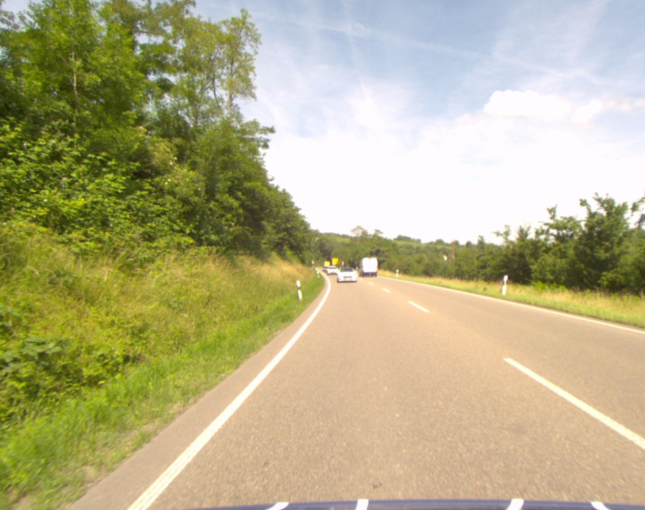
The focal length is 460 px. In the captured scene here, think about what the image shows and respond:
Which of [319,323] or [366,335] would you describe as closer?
[366,335]

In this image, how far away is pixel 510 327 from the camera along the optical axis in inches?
446

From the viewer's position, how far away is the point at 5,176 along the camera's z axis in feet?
33.1

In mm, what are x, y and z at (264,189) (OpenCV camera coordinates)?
(-3233, -3761, 27406)

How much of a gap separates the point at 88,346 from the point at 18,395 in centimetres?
192

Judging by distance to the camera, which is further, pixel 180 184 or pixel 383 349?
pixel 180 184

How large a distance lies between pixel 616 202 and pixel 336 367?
35301mm

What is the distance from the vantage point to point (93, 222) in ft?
42.1

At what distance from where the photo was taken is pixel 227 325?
1320cm

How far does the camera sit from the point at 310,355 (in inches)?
341

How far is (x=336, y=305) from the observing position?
62.0ft

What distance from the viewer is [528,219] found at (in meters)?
48.2

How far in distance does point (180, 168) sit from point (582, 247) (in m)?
33.0

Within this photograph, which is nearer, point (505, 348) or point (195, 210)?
point (505, 348)

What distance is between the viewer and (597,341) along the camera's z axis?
8947mm

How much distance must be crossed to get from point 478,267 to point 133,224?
50.6 meters

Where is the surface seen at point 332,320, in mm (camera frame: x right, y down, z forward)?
(383, 2058, 14187)

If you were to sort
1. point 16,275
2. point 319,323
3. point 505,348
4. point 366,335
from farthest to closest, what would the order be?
point 319,323 > point 366,335 > point 505,348 > point 16,275

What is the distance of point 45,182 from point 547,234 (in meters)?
51.9

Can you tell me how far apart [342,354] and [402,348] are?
4.17 ft

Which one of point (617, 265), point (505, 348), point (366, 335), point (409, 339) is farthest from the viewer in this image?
point (617, 265)

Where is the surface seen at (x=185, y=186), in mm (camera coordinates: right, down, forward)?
(-5181, -2599, 18475)

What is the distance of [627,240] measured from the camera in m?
33.4
